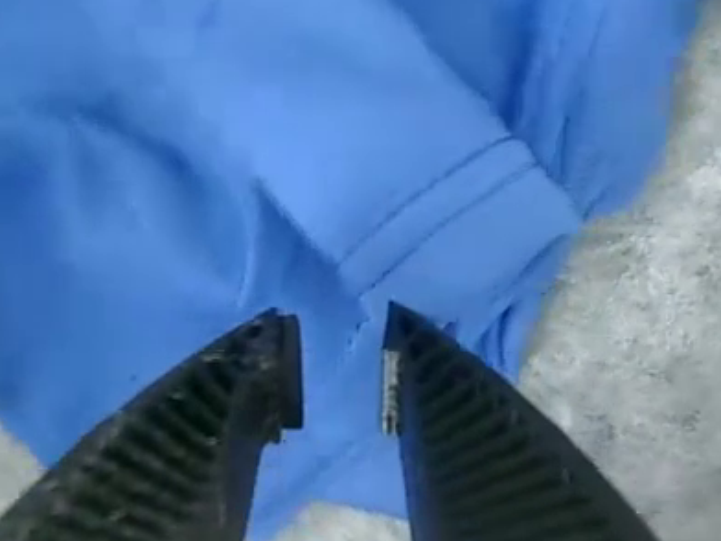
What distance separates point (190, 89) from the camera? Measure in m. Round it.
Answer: 0.14 meters
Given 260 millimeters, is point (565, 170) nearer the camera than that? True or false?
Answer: true
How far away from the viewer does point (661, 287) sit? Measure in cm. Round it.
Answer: 18 centimeters
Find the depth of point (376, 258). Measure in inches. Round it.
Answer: 5 inches
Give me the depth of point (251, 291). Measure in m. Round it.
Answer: 0.15 meters
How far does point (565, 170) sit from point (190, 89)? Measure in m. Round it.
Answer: 0.07 meters
